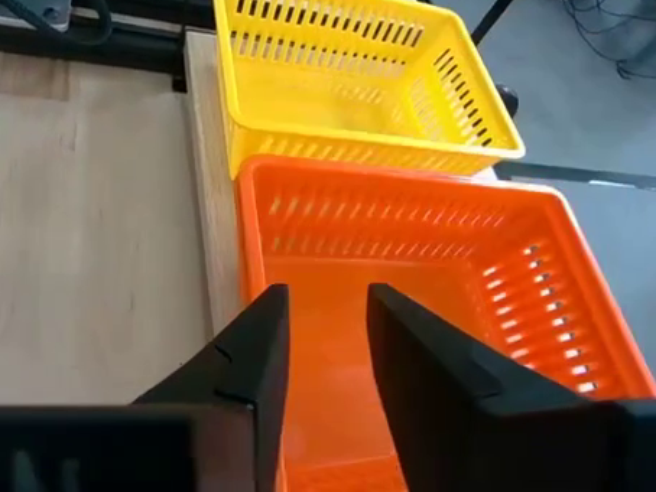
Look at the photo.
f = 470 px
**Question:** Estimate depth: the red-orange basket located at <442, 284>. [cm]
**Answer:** 26.1

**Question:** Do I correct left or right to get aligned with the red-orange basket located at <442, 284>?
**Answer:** right

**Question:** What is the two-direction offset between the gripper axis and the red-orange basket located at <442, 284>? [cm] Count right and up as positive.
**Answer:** 7.4, -6.3

